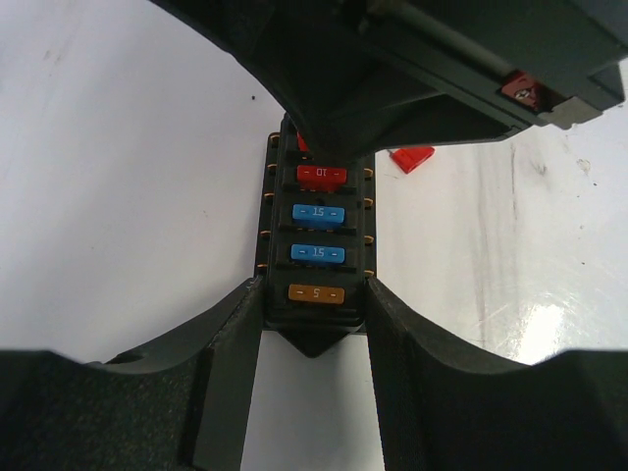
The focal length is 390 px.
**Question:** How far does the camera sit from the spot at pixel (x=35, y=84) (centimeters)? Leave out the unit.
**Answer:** 20.0

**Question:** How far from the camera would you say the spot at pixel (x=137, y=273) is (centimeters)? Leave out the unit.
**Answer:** 16.7

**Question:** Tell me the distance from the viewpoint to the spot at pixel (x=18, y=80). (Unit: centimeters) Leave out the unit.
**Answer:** 20.1

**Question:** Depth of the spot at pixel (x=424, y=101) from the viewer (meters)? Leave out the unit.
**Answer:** 0.106

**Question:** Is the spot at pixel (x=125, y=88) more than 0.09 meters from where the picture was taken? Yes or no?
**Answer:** Yes

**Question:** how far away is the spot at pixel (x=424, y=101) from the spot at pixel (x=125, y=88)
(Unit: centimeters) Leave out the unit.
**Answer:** 16.7

